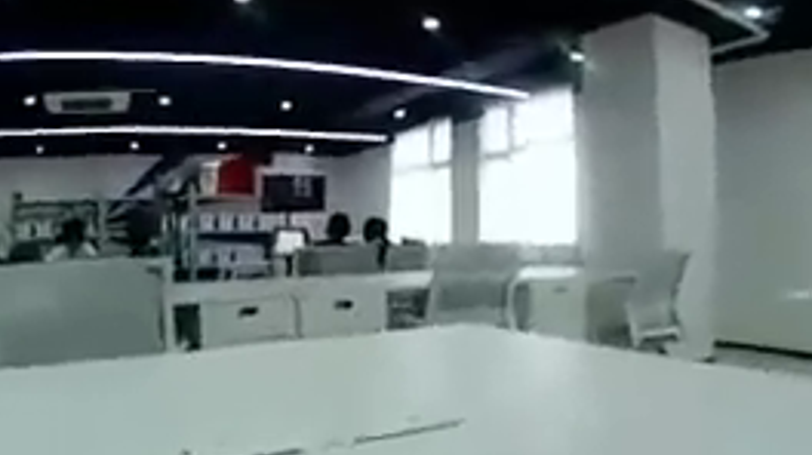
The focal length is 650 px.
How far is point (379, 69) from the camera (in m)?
6.090
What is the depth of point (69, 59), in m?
4.919
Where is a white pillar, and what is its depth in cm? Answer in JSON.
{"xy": [647, 118], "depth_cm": 472.9}
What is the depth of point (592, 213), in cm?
526.2
